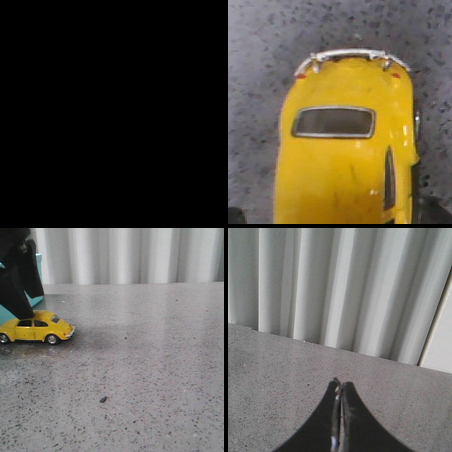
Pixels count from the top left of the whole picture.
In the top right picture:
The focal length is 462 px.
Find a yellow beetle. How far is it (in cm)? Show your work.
Position in the image: (346, 223)
Edges: (274, 210), (412, 211)
Size in the image = √((412 - 274)² + (211 - 210)²) = 138 px
Real size ≈ 3.8 cm
Depth = focal length × real size / size in the image = 462 × 3.8 / 138 = 12.7 cm
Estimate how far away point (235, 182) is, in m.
0.183
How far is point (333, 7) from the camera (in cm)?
16.5
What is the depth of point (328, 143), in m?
0.123
